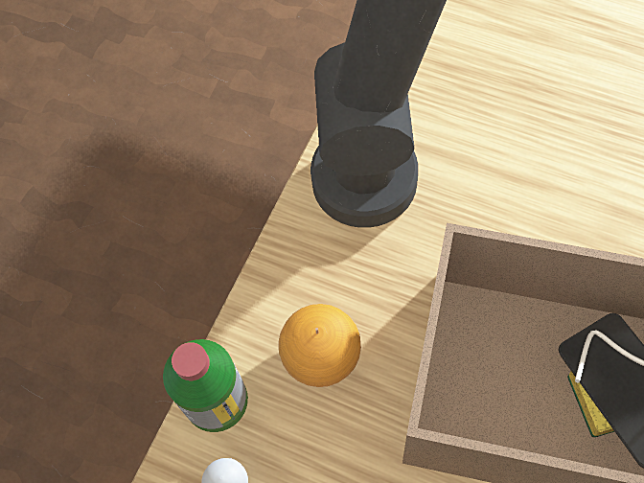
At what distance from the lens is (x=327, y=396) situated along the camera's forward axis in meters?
0.827

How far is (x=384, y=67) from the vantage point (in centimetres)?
69.1

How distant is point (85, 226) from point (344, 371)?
998mm

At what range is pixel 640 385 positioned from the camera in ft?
2.474

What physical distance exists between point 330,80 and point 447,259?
198 millimetres

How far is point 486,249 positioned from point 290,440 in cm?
26.3

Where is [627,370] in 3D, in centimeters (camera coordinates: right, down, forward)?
(28.2, 11.9, 76.6)

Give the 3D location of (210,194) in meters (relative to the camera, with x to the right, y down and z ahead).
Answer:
(-0.221, -0.094, 1.664)

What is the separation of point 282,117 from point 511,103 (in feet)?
2.728

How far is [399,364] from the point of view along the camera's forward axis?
2.746 ft

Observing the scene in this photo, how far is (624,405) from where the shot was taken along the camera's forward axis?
2.464ft

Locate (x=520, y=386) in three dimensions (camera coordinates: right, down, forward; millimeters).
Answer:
(195, 142, 817)

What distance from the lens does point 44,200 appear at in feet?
5.505

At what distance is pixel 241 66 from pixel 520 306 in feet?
3.625

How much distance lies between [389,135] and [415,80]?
0.252m

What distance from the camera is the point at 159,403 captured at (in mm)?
1485

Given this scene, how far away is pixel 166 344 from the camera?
1.533 meters

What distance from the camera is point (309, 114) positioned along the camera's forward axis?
5.683ft
